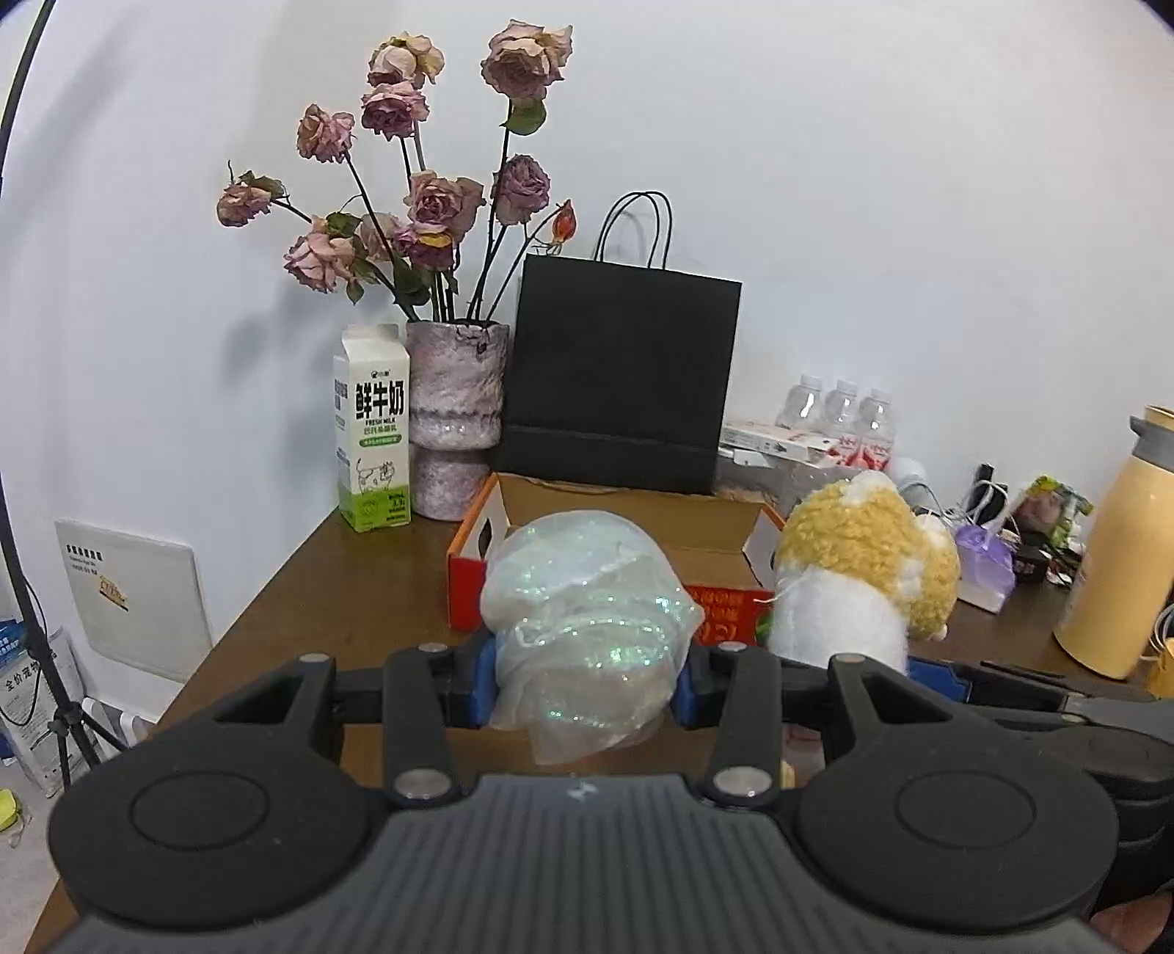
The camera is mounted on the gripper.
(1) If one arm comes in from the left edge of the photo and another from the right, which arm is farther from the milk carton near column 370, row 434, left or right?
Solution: right
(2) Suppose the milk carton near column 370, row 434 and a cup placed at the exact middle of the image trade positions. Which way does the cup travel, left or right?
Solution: left
